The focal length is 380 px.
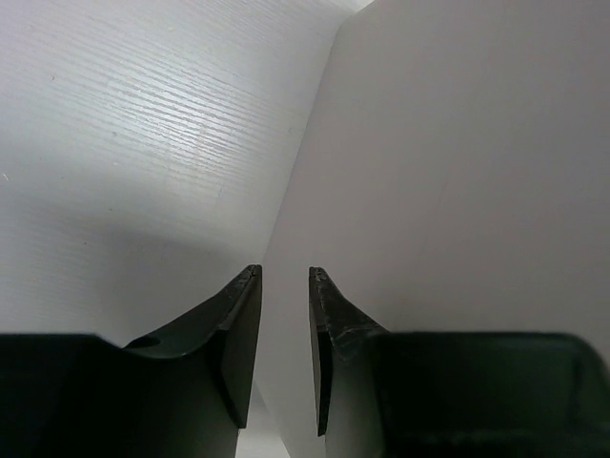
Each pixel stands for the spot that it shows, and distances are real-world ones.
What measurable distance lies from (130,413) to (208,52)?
234 millimetres

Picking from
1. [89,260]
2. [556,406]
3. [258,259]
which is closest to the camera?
[556,406]

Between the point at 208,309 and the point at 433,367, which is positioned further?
the point at 208,309

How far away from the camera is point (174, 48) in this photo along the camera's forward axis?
0.741 ft

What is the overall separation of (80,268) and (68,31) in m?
0.14

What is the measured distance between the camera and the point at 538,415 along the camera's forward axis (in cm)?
3.0

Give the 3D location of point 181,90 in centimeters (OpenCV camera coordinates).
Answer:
(-7.2, -8.9, 23.2)

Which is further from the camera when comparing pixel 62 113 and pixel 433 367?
pixel 62 113

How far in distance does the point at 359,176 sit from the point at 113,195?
0.15 m

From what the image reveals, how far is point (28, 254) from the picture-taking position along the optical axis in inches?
8.60

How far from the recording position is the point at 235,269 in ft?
0.87

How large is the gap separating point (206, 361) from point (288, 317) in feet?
0.49

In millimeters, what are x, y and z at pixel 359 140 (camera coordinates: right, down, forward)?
(30, -45, 184)

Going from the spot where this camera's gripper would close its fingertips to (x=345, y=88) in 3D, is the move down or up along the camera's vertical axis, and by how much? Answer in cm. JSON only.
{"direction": "up", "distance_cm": 10.1}

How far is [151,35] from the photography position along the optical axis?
22.0cm

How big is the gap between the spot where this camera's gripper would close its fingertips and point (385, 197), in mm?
52

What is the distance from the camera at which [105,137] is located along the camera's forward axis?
0.22 m

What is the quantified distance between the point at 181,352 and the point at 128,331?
0.21m

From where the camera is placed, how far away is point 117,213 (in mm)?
232

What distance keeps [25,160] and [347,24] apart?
213 millimetres

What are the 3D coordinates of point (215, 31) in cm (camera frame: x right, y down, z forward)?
(-5.1, -12.6, 23.2)

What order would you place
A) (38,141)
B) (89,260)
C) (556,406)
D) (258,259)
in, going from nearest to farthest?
(556,406) → (38,141) → (89,260) → (258,259)

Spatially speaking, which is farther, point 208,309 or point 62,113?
point 62,113

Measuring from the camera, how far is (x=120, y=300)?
242 millimetres

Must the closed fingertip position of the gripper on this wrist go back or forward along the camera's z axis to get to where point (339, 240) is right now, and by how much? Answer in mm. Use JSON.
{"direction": "forward", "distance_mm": 28}

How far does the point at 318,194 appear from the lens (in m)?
0.21

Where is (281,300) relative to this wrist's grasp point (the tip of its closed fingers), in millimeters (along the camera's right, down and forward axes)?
(-4, 24, 77)
